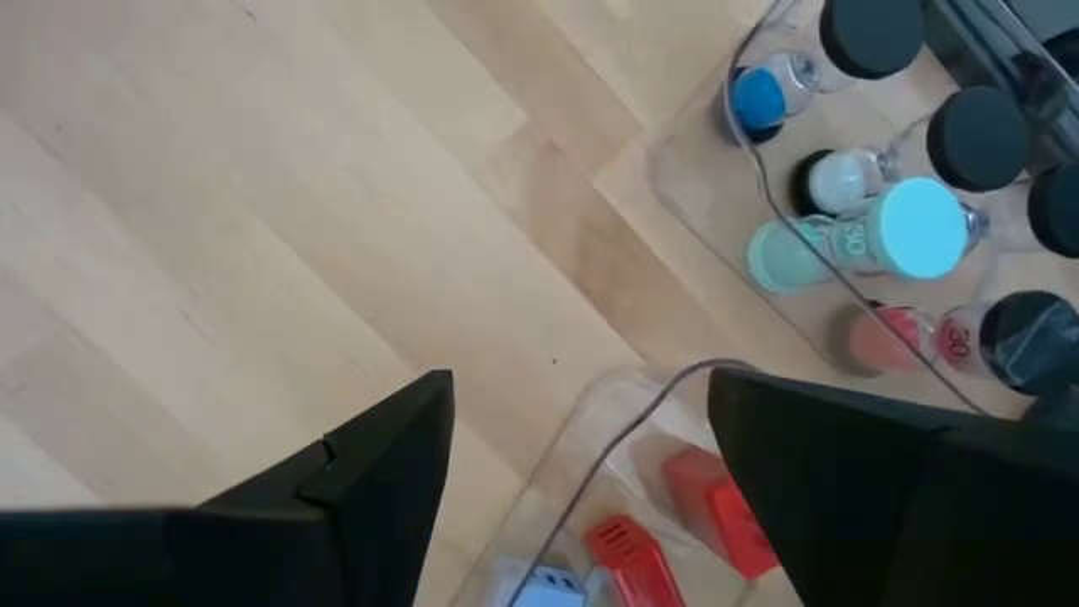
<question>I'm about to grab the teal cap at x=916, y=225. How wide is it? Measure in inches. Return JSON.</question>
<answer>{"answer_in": 1.8}</answer>
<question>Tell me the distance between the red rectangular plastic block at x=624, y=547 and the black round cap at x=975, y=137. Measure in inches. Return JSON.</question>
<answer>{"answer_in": 9.8}</answer>
